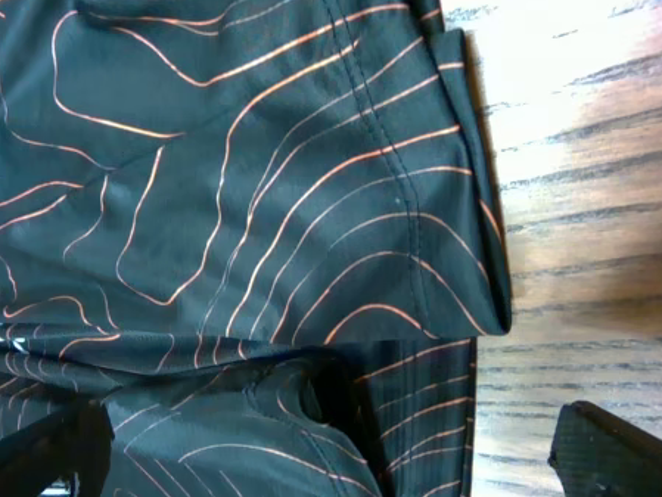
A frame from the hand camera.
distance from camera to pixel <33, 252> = 20.9 centimetres
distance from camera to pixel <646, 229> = 10.4 centimetres
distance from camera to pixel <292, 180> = 13.9 centimetres
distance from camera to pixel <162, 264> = 17.3 centimetres
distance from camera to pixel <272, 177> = 14.3 centimetres
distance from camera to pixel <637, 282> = 10.7 centimetres
